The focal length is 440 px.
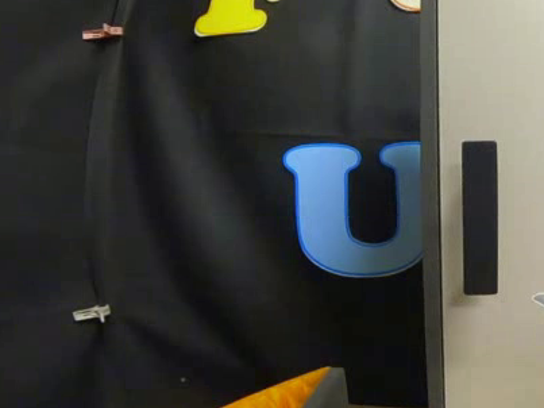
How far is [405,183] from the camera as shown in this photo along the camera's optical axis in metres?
0.802

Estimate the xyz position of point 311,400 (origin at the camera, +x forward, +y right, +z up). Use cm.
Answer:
(12.9, 0.7, -7.2)

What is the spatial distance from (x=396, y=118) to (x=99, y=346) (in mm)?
913

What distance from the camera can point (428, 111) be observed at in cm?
35.4

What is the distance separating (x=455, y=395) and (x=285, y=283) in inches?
21.86

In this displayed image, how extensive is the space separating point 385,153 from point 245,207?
0.324 metres

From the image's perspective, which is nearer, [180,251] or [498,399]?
[498,399]

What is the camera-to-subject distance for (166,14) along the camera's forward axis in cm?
95.5

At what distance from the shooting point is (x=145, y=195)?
996 mm

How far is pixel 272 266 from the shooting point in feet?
3.003

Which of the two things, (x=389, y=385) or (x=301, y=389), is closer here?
(x=301, y=389)

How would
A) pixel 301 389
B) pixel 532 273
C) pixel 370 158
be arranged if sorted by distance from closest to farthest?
pixel 301 389, pixel 532 273, pixel 370 158

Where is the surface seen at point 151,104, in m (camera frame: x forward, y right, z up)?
(0.955, -0.291, 0.241)

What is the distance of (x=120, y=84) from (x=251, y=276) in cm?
58.0

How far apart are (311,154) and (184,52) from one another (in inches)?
16.51

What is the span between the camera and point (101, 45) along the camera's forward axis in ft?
3.108

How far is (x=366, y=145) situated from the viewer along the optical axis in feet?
2.710

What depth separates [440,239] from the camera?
361 millimetres

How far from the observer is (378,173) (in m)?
0.820

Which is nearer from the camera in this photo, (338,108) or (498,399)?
(498,399)

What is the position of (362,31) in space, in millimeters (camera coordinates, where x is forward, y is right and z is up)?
(821, 167, 405)

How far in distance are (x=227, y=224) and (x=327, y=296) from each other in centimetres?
27.0

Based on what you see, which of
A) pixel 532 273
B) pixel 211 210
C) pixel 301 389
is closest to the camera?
pixel 301 389
